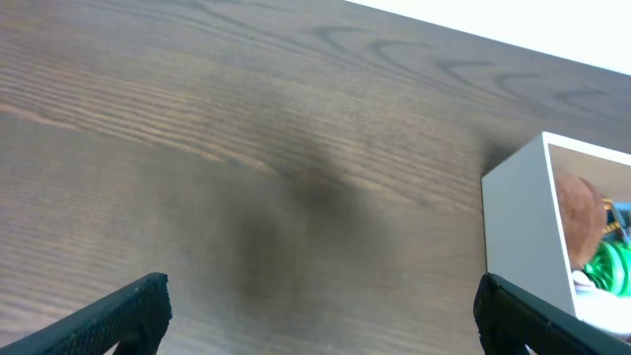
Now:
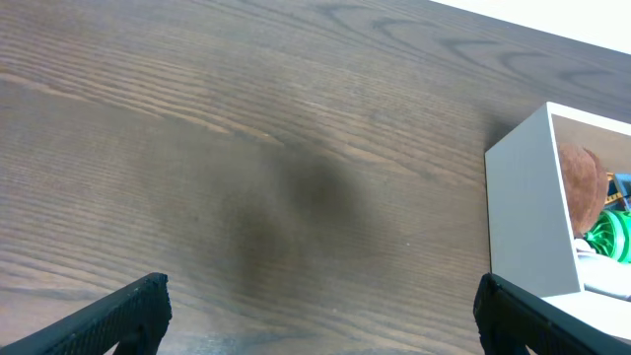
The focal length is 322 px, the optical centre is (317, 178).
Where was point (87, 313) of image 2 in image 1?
on the gripper
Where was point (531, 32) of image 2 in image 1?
[527, 52]
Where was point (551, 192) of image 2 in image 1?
[548, 227]
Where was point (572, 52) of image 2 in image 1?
[567, 73]
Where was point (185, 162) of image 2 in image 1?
[178, 192]
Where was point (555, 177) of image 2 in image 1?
[552, 211]
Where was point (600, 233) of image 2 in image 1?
[599, 266]
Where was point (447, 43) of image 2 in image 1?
[442, 65]
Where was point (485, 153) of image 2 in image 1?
[482, 178]
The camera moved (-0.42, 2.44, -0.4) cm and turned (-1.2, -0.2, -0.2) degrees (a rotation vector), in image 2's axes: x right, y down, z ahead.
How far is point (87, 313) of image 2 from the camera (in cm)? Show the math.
Match in image 1: it moves with the camera, so can't triangulate
Depth by eye ≈ 7.0 cm
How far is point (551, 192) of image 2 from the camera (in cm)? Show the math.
Match in image 1: (548, 227)
Lens distortion: small
Without the rotation = (548, 227) rotated by (1.2, 0.2, 0.2) degrees = (549, 221)
Parallax in y = 221 − 192 = 29 px
Pixels from centre = 221 − 178 = 43 px
Depth = (focal length × move down − pixels from centre × move ahead) / parallax = (322 × 2.44 − 43 × (-0.4)) / 29 = (785.68 − (-17.2)) / 29 = 802.88 / 29 = 27.7 cm
